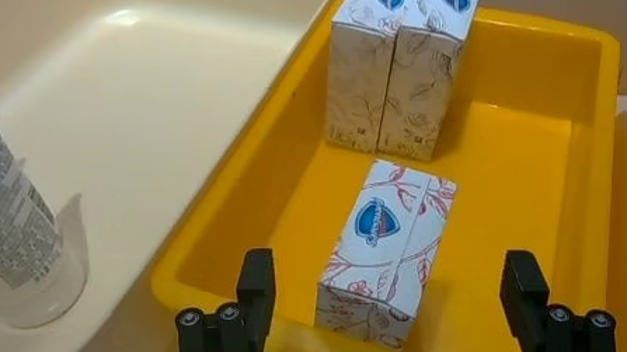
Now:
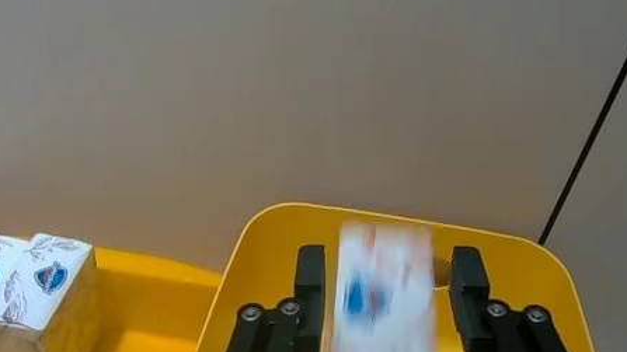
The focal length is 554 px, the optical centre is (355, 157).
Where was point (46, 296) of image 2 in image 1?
[459, 14]
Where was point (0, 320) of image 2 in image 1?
[424, 28]
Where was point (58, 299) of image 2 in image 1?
[468, 19]
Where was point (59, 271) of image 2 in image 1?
out of view
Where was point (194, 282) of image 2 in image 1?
[578, 36]
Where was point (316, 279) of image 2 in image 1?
on the gripper
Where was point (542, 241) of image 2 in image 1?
out of view
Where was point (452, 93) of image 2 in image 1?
out of view
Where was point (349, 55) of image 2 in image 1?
out of view
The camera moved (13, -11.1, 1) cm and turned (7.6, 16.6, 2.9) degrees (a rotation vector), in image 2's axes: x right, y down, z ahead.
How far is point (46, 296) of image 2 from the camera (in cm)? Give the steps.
In image 1: (459, 14)
Lens distortion: small
Without the rotation = (459, 14) rotated by (-7.6, -16.6, -2.9) degrees = (291, 91)
Parallax in x = 291 - 46 = 245 px
Pixels from centre = 291 - 355 = -64 px
Depth = (focal length * move right - pixels from centre * move ahead) / parallax = (554 * 13 - (-64) * 1) / 245 = (7202 - (-64)) / 245 = 7266 / 245 = 29.7 cm
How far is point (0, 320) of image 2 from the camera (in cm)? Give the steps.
In image 1: (424, 28)
Lens distortion: small
Without the rotation = (424, 28) rotated by (-7.6, -16.6, -2.9) degrees = (258, 104)
Parallax in x = 258 - 0 = 258 px
Pixels from centre = 258 - 355 = -97 px
Depth = (focal length * move right - pixels from centre * move ahead) / parallax = (554 * 13 - (-97) * 1) / 258 = (7202 - (-97)) / 258 = 7299 / 258 = 28.3 cm
